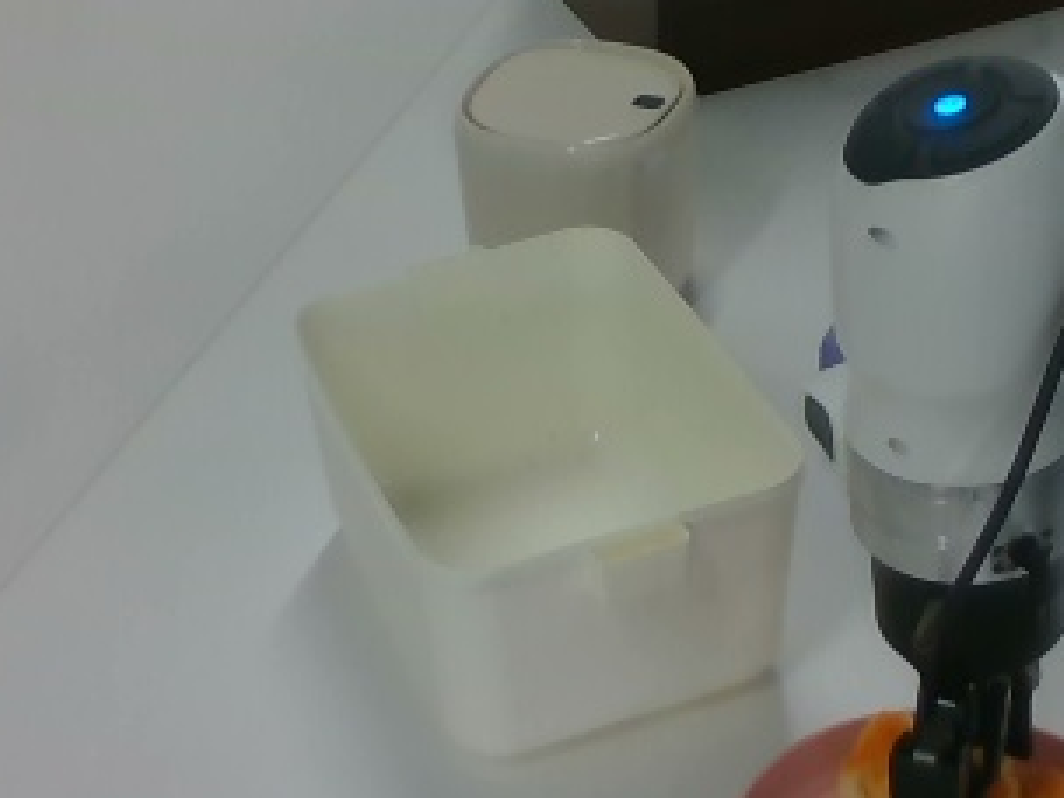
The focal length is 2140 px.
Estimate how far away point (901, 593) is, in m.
0.801
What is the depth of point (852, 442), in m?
0.770
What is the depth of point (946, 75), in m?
0.714
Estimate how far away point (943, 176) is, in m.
0.681
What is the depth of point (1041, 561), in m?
0.757
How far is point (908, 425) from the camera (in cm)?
74.1
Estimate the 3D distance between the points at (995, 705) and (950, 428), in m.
0.155
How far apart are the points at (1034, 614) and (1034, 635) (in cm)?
1.1
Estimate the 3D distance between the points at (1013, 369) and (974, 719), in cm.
17.3
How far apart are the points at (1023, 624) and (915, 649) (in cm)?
4.2
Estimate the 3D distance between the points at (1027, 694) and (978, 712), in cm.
9.7
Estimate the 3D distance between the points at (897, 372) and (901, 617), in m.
0.127
